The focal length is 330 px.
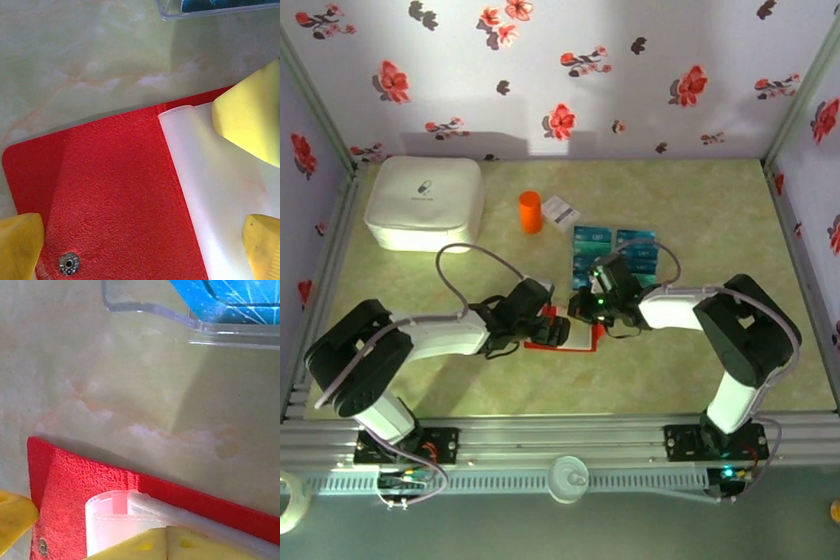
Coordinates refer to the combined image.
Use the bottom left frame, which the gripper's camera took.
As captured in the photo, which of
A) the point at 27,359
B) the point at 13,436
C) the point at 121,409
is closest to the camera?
the point at 121,409

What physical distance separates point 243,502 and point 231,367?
0.037 meters

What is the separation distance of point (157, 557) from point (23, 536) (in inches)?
5.38

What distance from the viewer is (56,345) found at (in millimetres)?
138

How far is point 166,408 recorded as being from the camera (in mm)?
102

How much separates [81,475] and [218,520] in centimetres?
6.2

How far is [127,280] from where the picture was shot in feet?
0.346

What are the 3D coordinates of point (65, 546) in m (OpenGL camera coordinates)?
(-0.034, -0.057, -0.150)

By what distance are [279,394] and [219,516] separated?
38 millimetres

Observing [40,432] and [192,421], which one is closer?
[192,421]

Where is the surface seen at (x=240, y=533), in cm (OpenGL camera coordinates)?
(2.7, -3.0, -8.6)

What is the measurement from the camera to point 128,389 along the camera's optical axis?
112mm

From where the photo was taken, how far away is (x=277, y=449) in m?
0.079

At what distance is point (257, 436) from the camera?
8.2 centimetres

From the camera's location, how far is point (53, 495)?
151 millimetres

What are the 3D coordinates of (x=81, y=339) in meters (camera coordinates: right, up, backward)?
(-0.022, 0.031, -0.126)

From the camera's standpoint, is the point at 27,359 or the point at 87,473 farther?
the point at 27,359

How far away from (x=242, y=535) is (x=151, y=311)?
7.0 centimetres

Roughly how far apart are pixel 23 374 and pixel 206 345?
104mm

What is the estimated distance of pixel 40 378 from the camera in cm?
15.1

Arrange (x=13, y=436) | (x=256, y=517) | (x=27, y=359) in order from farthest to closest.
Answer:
(x=13, y=436) → (x=27, y=359) → (x=256, y=517)

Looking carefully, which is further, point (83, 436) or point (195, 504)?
point (83, 436)

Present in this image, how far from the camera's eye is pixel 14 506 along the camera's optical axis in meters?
0.155
